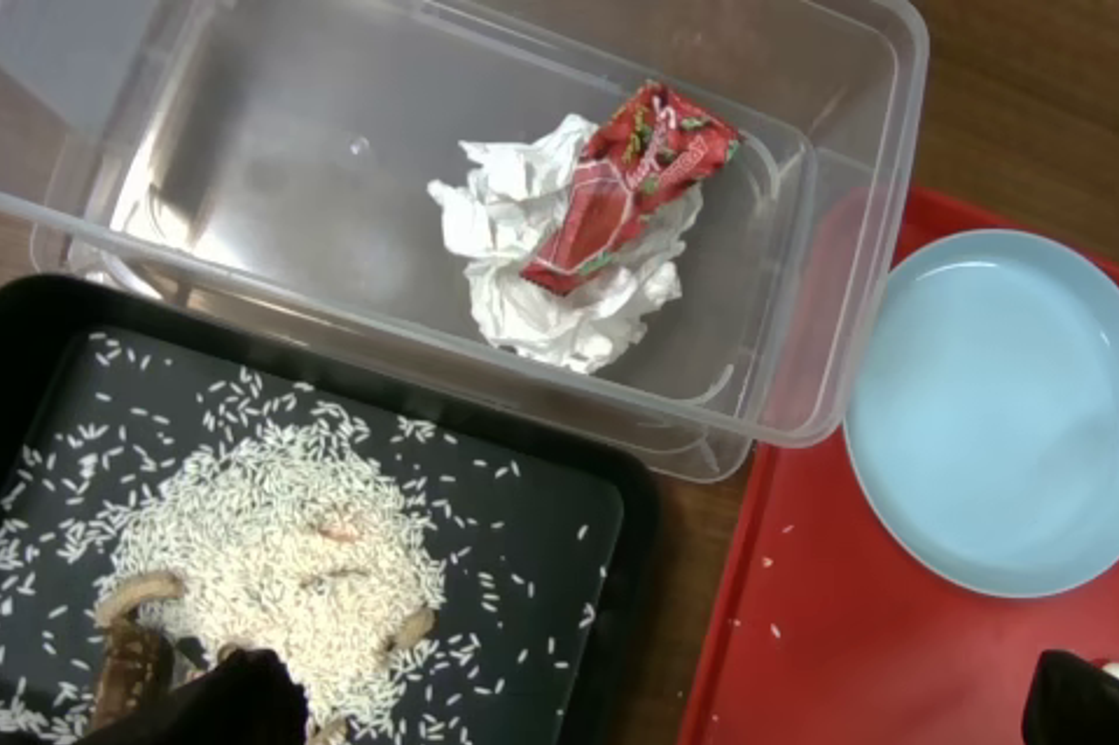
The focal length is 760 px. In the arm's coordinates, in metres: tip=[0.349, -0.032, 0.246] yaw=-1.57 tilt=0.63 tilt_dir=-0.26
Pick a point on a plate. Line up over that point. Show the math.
Plate: pixel (1008, 421)
Spot straight below the gripper: (554, 578)
Error right in the image: about 0.231 m
Error up in the image: about 0.081 m
Image right, in the arm's axes = (cos(yaw), sin(yaw)) = (cos(-1.57), sin(-1.57)) = (0.001, -1.000)
Image up, in the arm's axes = (-sin(yaw), cos(yaw)) = (1.000, 0.001)
Move = error right * image right + error up * image up = 0.231 * (0.001, -1.000) + 0.081 * (1.000, 0.001) = (0.081, -0.231) m
Goal = tip + move = (0.349, -0.032) + (0.081, -0.231) = (0.430, -0.263) m
Length of the move = sqrt(0.081^2 + (-0.231)^2) = 0.245 m
Lined up already (within 0.02 m)? 0.245 >= 0.02, so no
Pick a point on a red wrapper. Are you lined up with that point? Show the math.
Red wrapper: pixel (659, 148)
Spot straight below the gripper: (554, 578)
Error right in the image: about 0.040 m
Error up in the image: about 0.198 m
Image right, in the arm's axes = (cos(yaw), sin(yaw)) = (cos(-1.57), sin(-1.57)) = (0.001, -1.000)
Image up, in the arm's axes = (-sin(yaw), cos(yaw)) = (1.000, 0.001)
Move = error right * image right + error up * image up = 0.040 * (0.001, -1.000) + 0.198 * (1.000, 0.001) = (0.198, -0.040) m
Goal = tip + move = (0.349, -0.032) + (0.198, -0.040) = (0.547, -0.072) m
Length of the move = sqrt(0.198^2 + (-0.040)^2) = 0.202 m
Lined up (within 0.02 m)? 0.202 >= 0.02, so no
